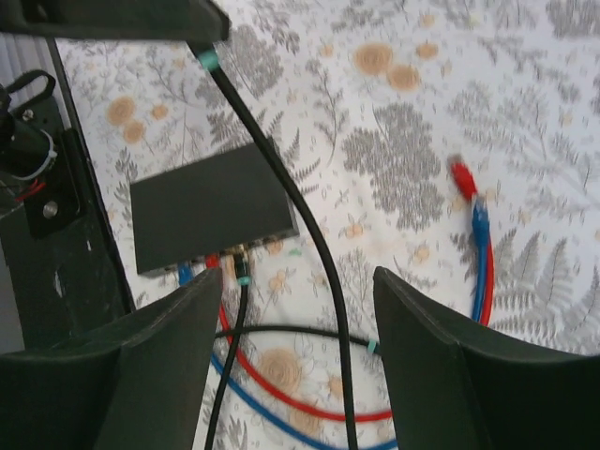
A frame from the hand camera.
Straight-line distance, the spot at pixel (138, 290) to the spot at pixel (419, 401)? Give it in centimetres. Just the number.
34.2
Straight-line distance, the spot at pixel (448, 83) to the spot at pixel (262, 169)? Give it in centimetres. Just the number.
20.0
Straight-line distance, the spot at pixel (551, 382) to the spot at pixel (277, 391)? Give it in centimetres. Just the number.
29.6
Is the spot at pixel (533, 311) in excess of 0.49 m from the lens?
No
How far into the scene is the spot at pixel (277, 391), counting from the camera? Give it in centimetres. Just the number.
31.2
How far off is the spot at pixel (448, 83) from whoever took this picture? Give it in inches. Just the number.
14.1
